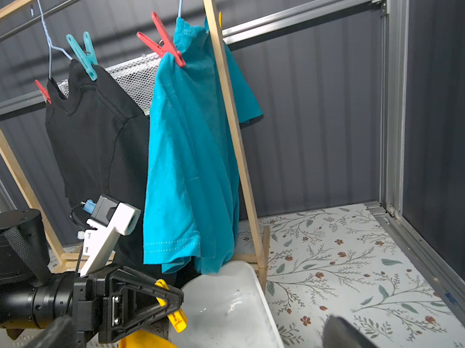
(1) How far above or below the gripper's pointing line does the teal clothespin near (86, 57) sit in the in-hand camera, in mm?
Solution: 80 up
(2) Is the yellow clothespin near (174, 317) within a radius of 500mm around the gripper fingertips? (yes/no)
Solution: Yes
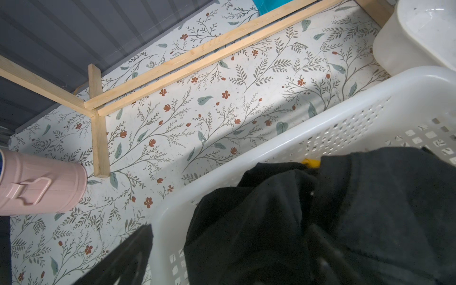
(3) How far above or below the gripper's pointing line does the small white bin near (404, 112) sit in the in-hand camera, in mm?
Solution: 33 up
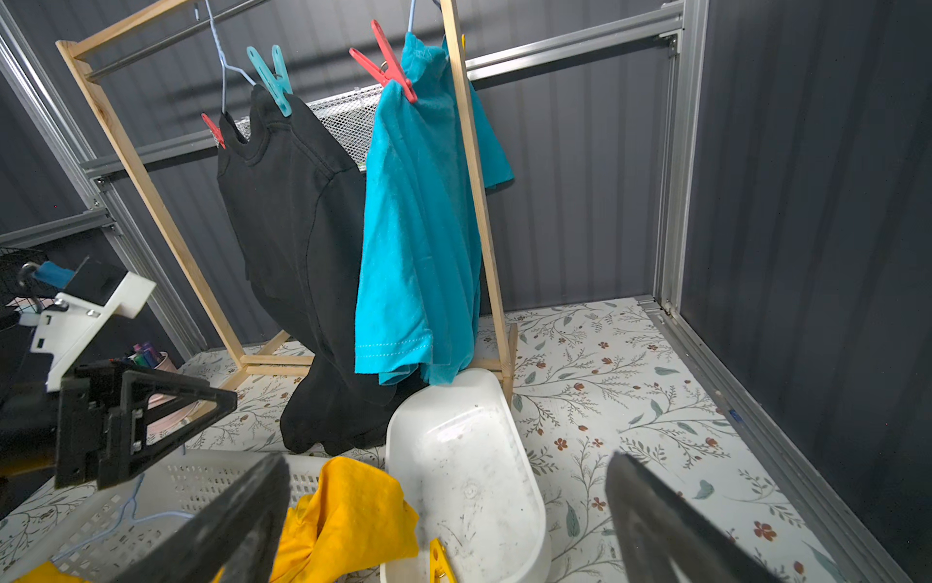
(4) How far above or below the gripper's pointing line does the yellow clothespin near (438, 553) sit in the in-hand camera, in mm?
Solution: 301 down
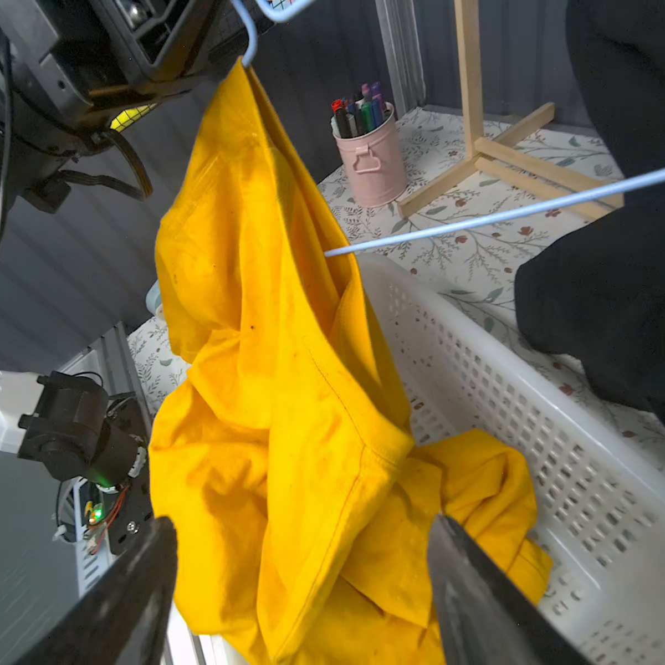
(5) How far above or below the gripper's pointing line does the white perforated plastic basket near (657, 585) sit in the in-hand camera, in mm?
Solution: 124 down
